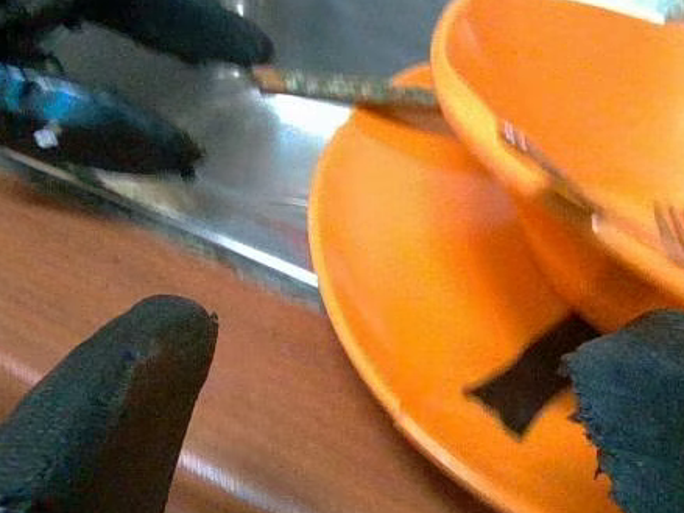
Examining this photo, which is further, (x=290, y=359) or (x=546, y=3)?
(x=546, y=3)

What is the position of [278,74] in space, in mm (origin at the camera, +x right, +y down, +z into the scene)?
(-23, -67, 231)

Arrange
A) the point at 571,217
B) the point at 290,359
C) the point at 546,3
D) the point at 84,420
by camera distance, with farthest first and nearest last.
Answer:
1. the point at 546,3
2. the point at 290,359
3. the point at 571,217
4. the point at 84,420

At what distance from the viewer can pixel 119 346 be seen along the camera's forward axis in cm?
7.9

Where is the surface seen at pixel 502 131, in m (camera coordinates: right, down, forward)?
(0.036, -0.028, 0.139)

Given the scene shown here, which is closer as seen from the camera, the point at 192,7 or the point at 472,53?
the point at 472,53

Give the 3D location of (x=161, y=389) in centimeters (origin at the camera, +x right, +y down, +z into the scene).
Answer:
(-2.4, 1.7, 8.3)

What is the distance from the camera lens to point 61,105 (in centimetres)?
18.2

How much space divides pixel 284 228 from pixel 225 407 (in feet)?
0.229

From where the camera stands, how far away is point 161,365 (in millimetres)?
83

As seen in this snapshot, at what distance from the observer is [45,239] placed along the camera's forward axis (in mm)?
184

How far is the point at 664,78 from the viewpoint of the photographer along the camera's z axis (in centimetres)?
24.5

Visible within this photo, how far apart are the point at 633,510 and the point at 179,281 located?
13.1 cm

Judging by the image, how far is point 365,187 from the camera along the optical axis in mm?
205

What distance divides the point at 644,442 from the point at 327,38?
0.539 meters

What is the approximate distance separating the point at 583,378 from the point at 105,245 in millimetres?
143

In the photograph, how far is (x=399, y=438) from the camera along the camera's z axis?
0.482 ft

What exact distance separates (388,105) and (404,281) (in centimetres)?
8.9

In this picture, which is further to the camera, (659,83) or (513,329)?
(659,83)

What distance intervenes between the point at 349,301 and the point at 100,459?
97mm

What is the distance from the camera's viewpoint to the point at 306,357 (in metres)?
0.163

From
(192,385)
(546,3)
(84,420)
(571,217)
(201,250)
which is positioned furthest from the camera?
(546,3)

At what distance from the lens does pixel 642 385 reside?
79 millimetres
